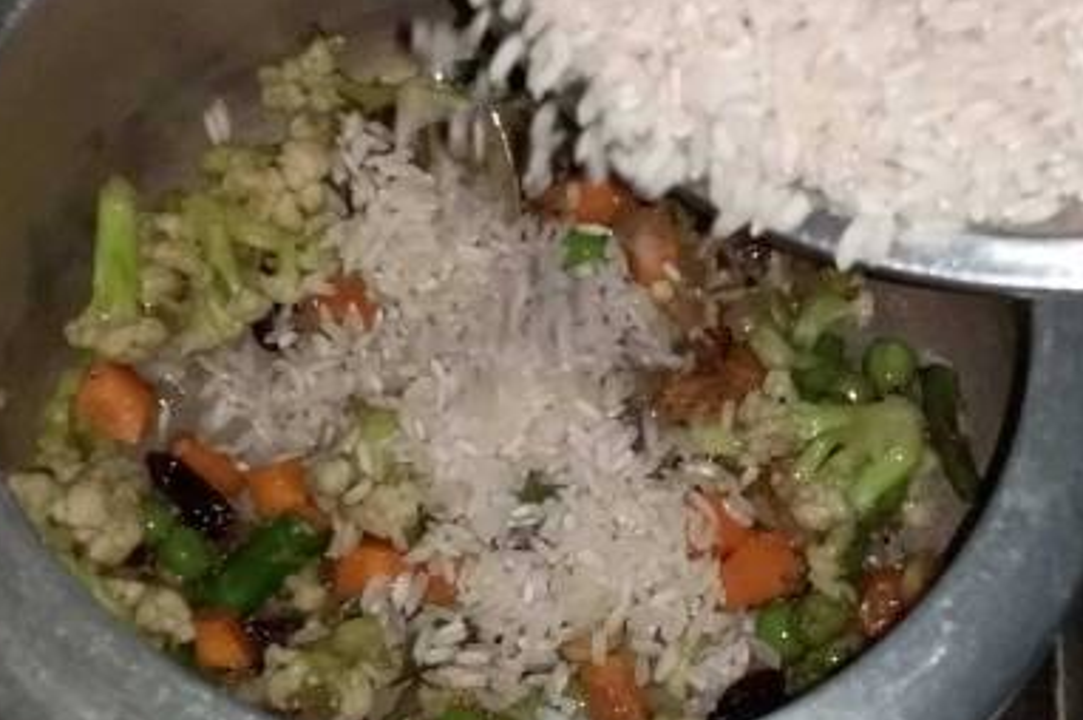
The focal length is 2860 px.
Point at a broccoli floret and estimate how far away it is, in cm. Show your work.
Pixel: (117, 279)
Edge pixels: (117, 358), (120, 177)
Apparent size = √((120 - 117)² + (358 - 177)²) = 181 px
True size ≈ 3.8 cm
Depth = focal length · true size / apparent size = 2860 · 3.8 / 181 = 60.0 cm
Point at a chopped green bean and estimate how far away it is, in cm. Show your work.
Pixel: (948, 429)
Edge pixels: (931, 367), (968, 500)
Apparent size = √((968 - 931)² + (500 - 367)²) = 138 px
True size ≈ 2.9 cm
Depth = focal length · true size / apparent size = 2860 · 2.9 / 138 = 60.1 cm
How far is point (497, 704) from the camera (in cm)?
58.7
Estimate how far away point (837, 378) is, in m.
0.612
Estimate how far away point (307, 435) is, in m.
0.617
